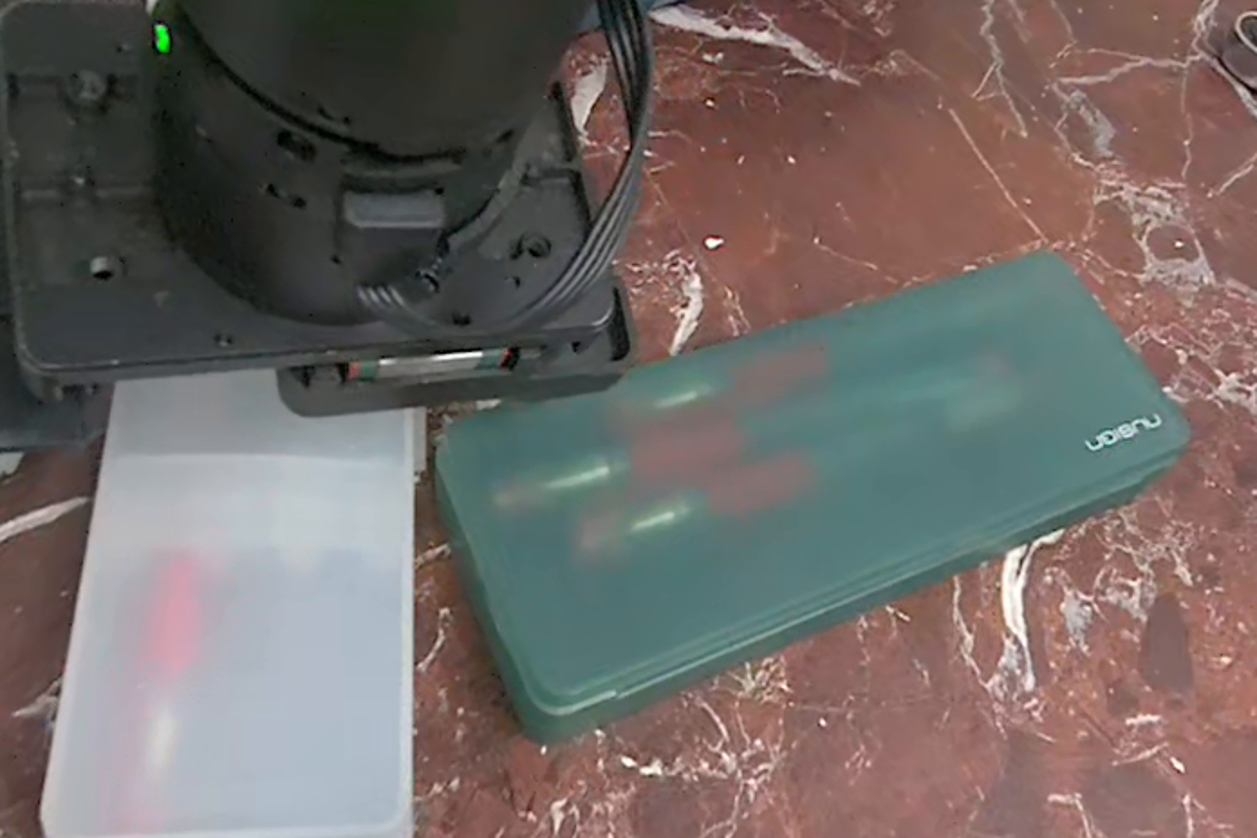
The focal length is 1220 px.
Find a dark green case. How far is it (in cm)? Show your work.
Pixel: (795, 472)
Edges: (755, 335), (867, 609)
Size in pixels = √((867 - 755)² + (609 - 335)²) = 296 px
Real size ≈ 7.2 cm
Distance from the camera = focal length · real size / size in pixels = 1220 · 7.2 / 296 = 29.7 cm
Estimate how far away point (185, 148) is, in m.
0.18
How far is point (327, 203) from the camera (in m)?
0.17
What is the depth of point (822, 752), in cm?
28.6
